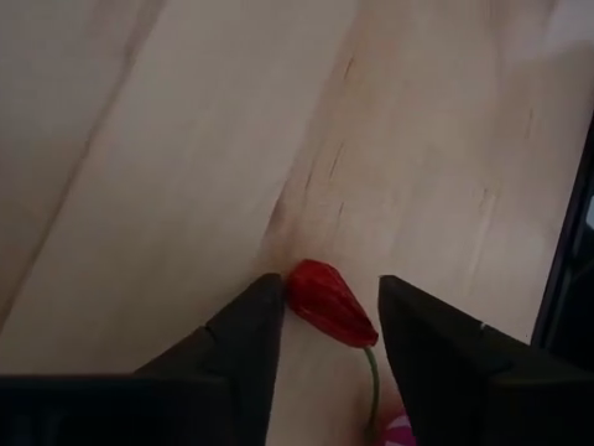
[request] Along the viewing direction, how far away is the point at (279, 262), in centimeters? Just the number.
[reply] 12
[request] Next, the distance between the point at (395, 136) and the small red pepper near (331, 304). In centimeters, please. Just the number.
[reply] 7
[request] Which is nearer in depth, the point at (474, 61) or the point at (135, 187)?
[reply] point at (135, 187)
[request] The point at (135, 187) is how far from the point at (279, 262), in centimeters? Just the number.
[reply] 4
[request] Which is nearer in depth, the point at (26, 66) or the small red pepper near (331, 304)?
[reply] point at (26, 66)
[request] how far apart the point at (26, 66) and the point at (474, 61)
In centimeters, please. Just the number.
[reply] 15
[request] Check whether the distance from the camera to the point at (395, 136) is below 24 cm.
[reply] Yes.
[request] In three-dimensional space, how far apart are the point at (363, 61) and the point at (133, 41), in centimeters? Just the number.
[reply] 7
